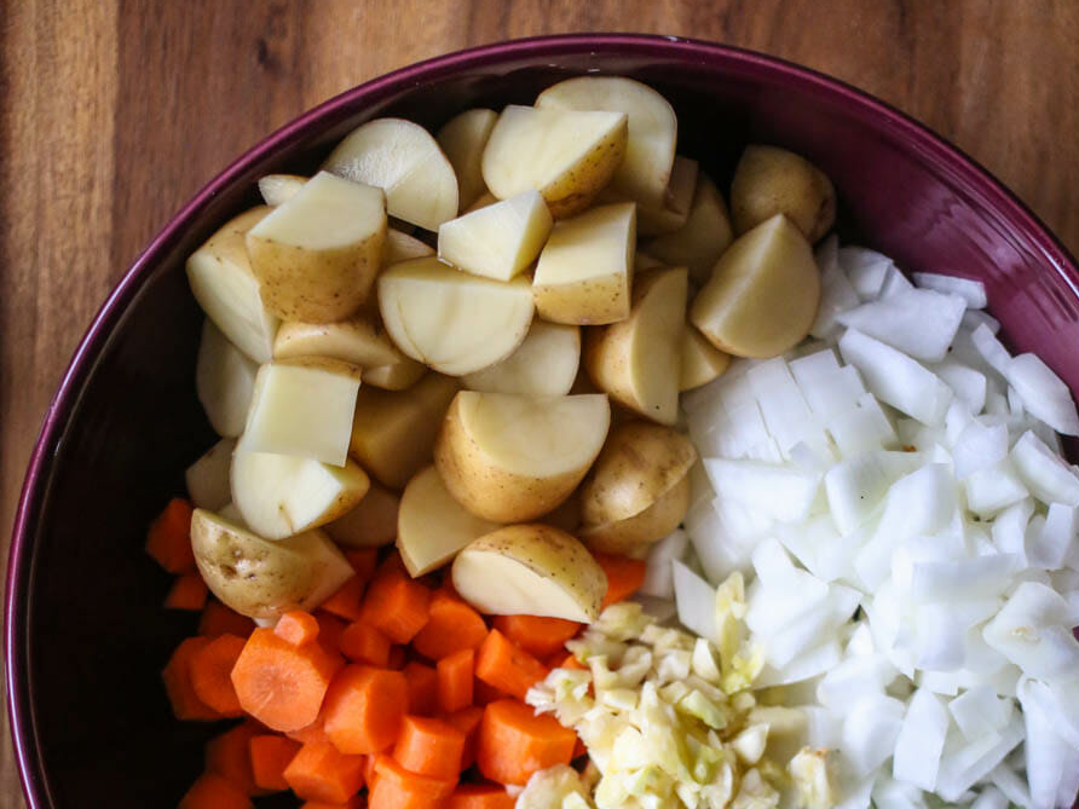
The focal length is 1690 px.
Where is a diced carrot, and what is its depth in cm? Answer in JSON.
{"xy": [283, 681], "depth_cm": 37.8}
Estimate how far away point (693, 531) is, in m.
0.408
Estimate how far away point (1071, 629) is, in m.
0.378
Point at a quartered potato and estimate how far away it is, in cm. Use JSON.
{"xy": [518, 451], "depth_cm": 36.9}
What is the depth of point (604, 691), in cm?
39.4
